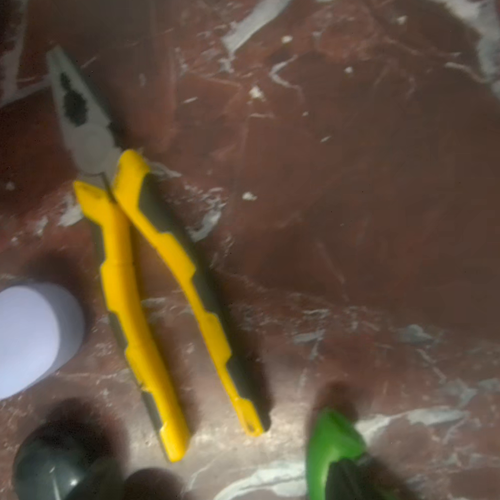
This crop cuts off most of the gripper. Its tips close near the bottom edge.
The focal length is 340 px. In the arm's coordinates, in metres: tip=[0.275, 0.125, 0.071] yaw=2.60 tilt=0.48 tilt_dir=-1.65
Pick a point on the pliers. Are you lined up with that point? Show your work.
Pliers: pixel (116, 193)
Going straight down, the gripper lands at: (247, 409)
Gap right in the image ~ -0.056 m
Gap up in the image ~ 0.083 m
Image right, in the arm's axes = (cos(yaw), sin(yaw)) = (cos(2.60), sin(2.60)) = (-0.857, 0.516)
Image up, in the arm's axes = (-sin(yaw), cos(yaw)) = (-0.516, -0.857)
Move = gap right * image right + gap up * image up = -0.056 * (-0.857, 0.516) + 0.083 * (-0.516, -0.857) = (0.005, -0.100) m
Target = tip + move = (0.275, 0.125) + (0.005, -0.100) = (0.280, 0.025) m
Length of the move = sqrt(0.005**2 + (-0.100)**2) = 0.100 m
Lined up (within 0.02 m)? 0.100 >= 0.02, so no
